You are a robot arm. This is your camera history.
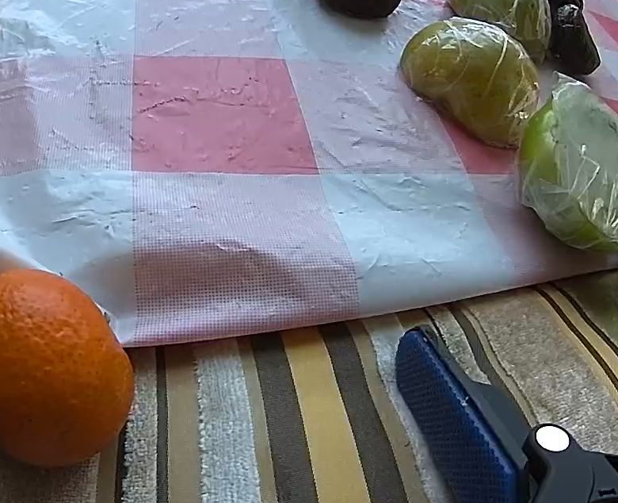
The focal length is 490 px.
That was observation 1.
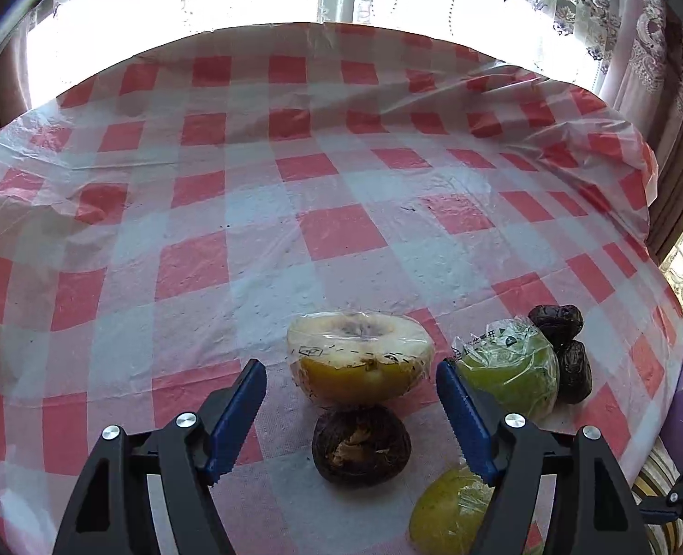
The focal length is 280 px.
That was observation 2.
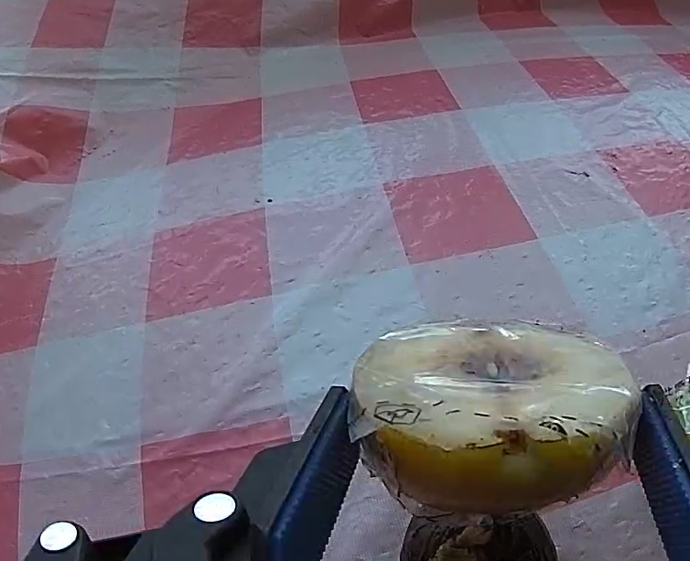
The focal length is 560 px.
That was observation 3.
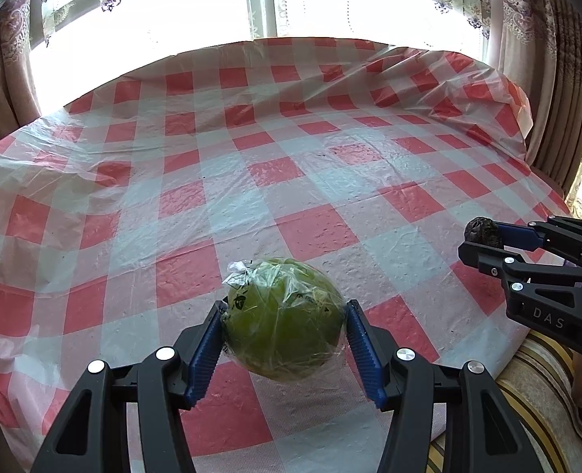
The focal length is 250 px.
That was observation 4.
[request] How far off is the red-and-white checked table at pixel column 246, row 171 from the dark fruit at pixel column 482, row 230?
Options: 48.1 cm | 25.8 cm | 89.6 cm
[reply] 25.8 cm
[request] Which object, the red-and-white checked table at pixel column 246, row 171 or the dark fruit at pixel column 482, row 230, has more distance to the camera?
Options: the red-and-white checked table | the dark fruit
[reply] the red-and-white checked table
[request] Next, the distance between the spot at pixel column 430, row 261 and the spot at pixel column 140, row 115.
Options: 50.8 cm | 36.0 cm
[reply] 50.8 cm
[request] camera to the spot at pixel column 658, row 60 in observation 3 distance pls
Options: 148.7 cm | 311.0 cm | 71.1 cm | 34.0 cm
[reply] 34.0 cm
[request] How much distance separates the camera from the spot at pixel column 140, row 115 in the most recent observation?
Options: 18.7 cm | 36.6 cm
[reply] 36.6 cm
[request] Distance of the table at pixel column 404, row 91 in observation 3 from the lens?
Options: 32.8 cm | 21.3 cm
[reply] 32.8 cm
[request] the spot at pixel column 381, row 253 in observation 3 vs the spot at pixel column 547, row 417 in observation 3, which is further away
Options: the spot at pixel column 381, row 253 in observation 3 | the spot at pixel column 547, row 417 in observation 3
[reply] the spot at pixel column 381, row 253 in observation 3
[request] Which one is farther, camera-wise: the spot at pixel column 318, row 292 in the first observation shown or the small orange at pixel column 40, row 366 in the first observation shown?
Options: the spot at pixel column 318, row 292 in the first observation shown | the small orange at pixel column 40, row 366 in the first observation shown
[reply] the spot at pixel column 318, row 292 in the first observation shown
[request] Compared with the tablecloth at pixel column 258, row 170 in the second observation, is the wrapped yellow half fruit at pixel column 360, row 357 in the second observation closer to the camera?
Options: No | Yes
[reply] Yes
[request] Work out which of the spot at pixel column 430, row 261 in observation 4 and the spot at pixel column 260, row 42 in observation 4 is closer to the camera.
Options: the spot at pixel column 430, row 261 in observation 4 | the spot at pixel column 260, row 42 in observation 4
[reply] the spot at pixel column 430, row 261 in observation 4
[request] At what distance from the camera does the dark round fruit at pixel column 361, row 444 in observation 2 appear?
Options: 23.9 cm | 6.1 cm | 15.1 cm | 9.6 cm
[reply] 9.6 cm
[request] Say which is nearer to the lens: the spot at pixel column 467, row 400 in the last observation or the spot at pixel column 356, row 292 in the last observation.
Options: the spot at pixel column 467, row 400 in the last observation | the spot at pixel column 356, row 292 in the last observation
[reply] the spot at pixel column 467, row 400 in the last observation
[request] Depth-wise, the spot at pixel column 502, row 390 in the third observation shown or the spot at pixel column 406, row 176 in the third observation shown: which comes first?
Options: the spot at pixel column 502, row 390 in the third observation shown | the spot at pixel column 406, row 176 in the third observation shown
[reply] the spot at pixel column 502, row 390 in the third observation shown
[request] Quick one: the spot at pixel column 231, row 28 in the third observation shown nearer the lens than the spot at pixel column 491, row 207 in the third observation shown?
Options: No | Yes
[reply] No
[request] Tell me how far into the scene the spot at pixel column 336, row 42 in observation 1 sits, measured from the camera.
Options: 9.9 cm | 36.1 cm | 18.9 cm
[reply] 18.9 cm
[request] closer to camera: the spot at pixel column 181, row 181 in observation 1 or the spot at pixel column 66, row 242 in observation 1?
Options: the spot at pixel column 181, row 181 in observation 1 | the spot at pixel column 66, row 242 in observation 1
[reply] the spot at pixel column 66, row 242 in observation 1
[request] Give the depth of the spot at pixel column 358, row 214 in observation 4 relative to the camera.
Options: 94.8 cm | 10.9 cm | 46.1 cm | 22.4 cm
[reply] 22.4 cm
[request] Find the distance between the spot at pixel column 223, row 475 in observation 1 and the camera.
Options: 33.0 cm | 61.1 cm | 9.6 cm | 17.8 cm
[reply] 9.6 cm
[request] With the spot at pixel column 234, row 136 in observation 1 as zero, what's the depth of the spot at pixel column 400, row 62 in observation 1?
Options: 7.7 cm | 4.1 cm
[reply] 4.1 cm
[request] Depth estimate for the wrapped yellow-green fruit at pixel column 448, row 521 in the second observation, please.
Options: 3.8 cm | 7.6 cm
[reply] 7.6 cm
